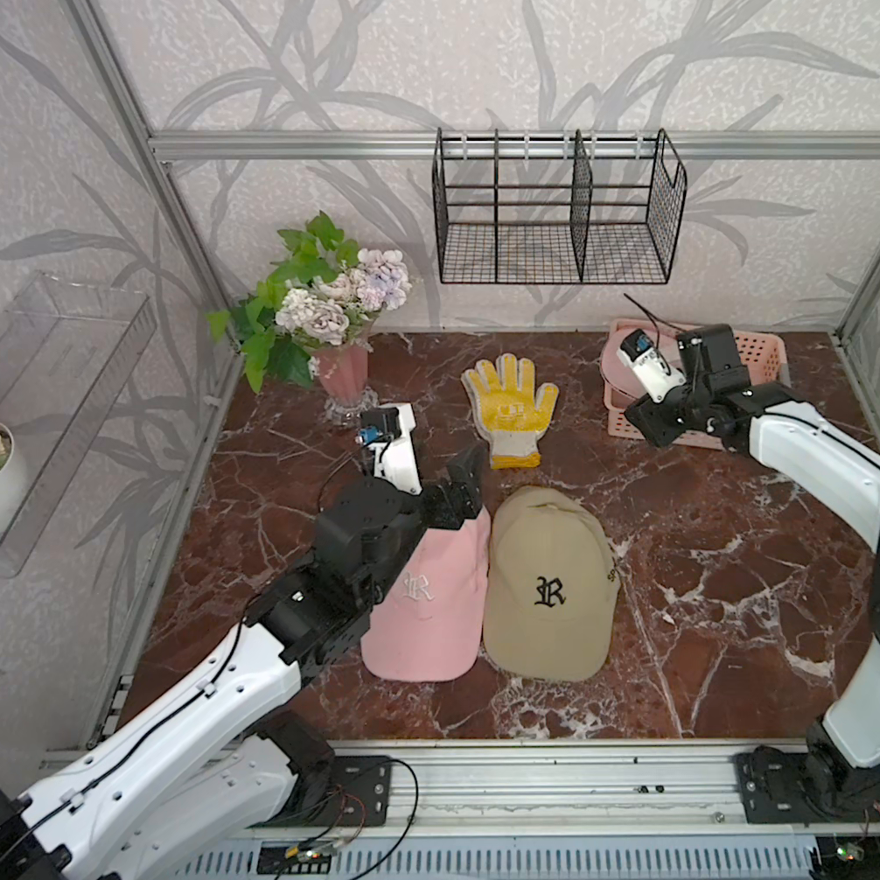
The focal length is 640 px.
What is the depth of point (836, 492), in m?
0.56
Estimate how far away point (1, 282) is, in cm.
71.5
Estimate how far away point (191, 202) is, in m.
1.04
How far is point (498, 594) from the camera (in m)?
0.88
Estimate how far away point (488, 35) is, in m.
0.86
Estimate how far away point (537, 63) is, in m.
0.90
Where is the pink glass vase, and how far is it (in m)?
(351, 401), 1.071 m
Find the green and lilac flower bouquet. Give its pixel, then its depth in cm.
(317, 307), 84.3 cm
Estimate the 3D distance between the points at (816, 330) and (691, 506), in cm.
51.2
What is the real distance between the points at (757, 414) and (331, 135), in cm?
72.5
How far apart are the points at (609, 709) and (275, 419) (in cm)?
69.8
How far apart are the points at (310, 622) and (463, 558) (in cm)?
32.8
